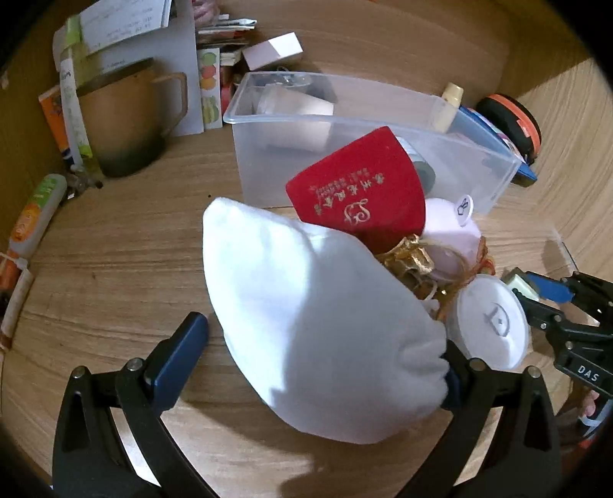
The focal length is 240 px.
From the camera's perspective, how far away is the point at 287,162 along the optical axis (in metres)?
0.142

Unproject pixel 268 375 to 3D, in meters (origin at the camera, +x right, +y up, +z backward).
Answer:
(-0.013, -0.045, -0.073)

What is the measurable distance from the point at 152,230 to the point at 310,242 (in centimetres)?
13.3

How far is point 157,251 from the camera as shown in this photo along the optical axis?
0.138 metres

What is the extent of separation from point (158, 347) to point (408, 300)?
0.318 feet

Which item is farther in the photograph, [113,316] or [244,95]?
[244,95]

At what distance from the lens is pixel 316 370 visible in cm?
6.9

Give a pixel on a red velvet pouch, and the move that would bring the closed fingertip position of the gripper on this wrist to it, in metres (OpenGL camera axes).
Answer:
(360, 188), offset (0.029, 0.067, 0.008)

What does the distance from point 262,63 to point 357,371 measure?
32.1 cm

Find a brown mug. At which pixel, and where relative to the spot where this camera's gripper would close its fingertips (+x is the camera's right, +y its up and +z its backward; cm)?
(127,123), offset (-16.6, 15.0, -1.7)

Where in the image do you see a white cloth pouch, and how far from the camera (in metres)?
(307, 318), 0.076 metres

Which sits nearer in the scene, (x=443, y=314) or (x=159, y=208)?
(x=443, y=314)

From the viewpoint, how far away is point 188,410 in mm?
83

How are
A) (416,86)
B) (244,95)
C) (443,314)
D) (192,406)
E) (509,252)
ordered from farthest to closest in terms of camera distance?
1. (416,86)
2. (509,252)
3. (244,95)
4. (443,314)
5. (192,406)

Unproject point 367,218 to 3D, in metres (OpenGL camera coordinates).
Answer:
(0.032, 0.015, -0.119)

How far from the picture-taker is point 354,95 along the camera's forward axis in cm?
23.7

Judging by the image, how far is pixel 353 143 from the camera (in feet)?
0.420

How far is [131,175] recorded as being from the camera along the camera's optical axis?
0.618 ft

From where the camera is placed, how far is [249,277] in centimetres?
8.4
